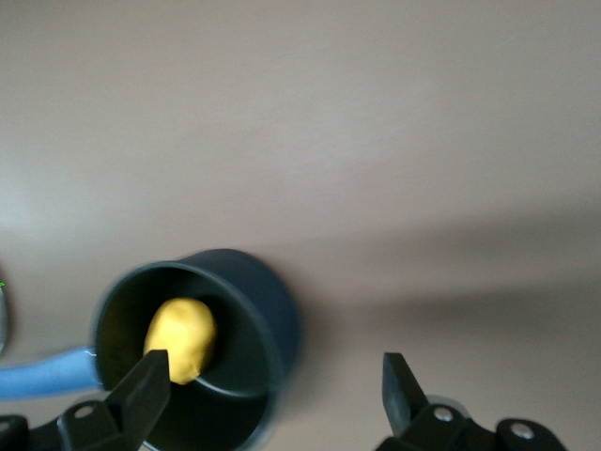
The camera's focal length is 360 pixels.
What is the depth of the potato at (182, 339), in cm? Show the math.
True span ≈ 6.1 cm
Endpoints: (150, 323), (211, 354)
Span in pixels = √((211 - 150)² + (354 - 323)²) = 68 px
Distance from the camera = focal length × true span / span in pixels = 360 × 6.1 / 68 = 32.3 cm
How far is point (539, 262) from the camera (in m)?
0.28
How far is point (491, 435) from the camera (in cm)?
10.1
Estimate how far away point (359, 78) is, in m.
0.30
